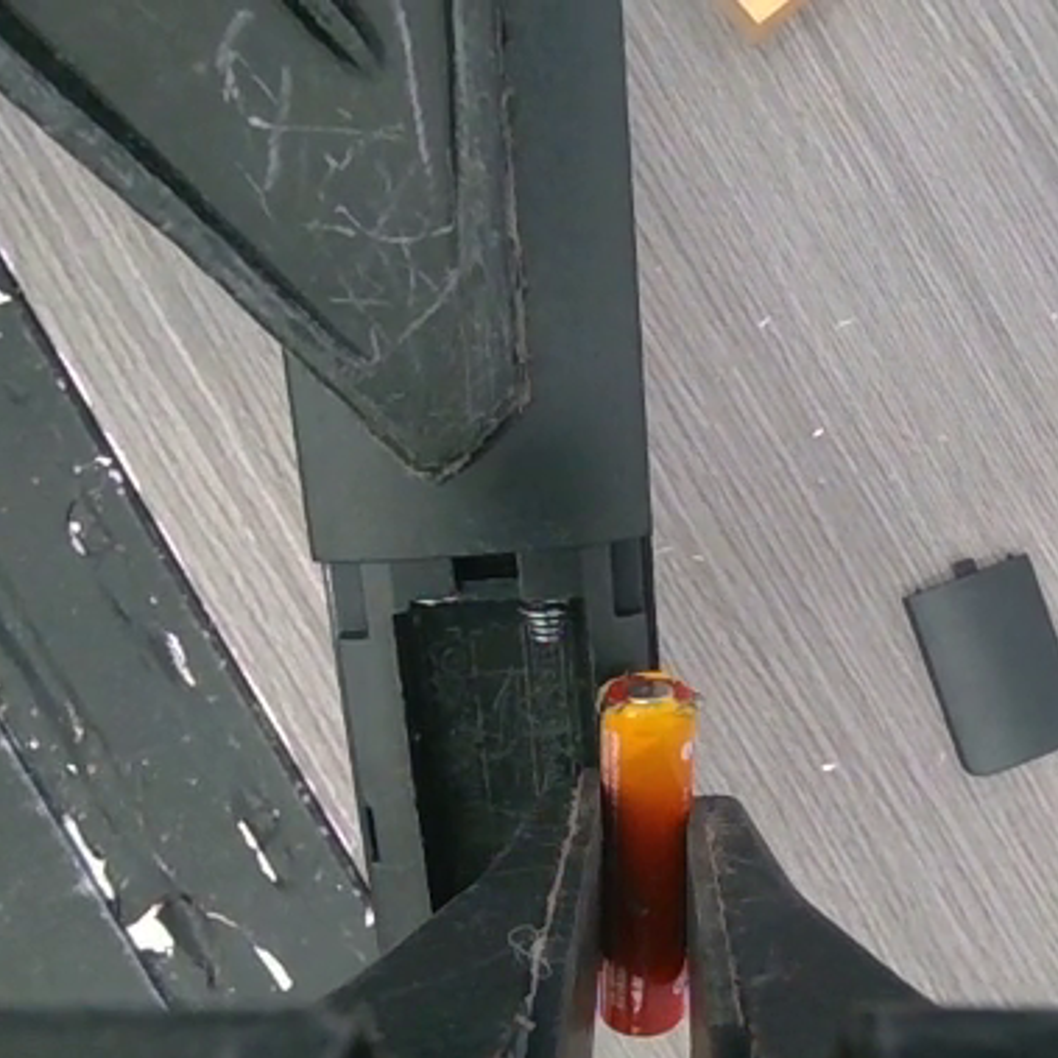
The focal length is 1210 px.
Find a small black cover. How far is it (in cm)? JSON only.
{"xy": [986, 629], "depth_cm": 34.3}
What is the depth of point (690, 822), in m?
0.126
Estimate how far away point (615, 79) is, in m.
0.124
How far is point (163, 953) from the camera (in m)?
0.327
